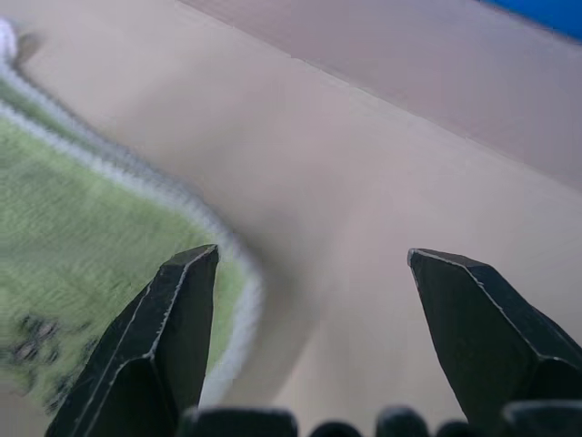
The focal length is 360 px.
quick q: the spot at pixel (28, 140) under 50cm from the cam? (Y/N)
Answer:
Y
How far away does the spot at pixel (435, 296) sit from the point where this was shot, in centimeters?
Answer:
It's roughly 9.0cm from the lens.
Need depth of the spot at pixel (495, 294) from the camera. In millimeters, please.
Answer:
About 68mm from the camera.
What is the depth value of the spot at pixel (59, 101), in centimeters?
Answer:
That's 22.7cm.
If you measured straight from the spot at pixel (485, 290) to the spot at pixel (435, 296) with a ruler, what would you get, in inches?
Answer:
Straight line: 0.8in.
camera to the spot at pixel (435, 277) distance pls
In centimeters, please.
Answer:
9.0cm or so.
